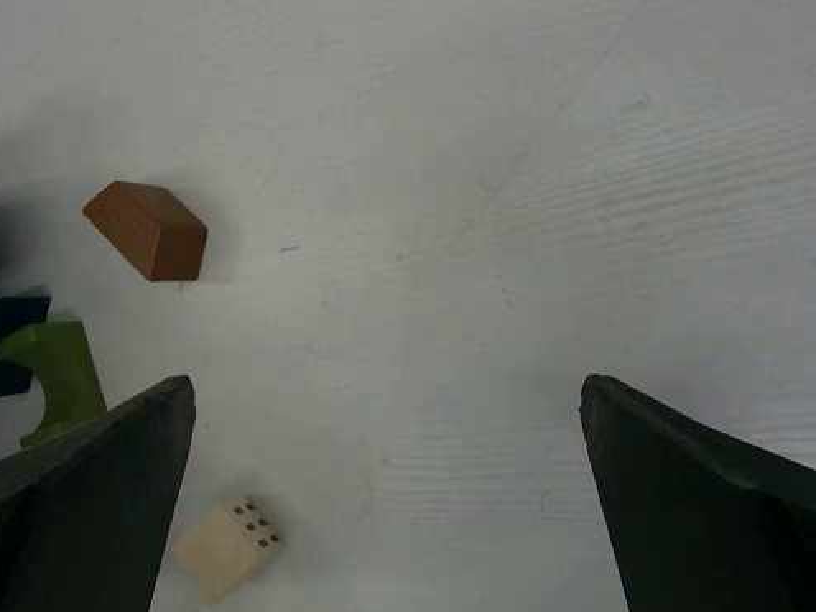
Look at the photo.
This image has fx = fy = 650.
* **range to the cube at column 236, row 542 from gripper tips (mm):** 178
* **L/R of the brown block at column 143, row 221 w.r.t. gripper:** left
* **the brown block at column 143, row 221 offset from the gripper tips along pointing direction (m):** 0.12
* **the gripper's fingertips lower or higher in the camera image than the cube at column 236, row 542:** higher
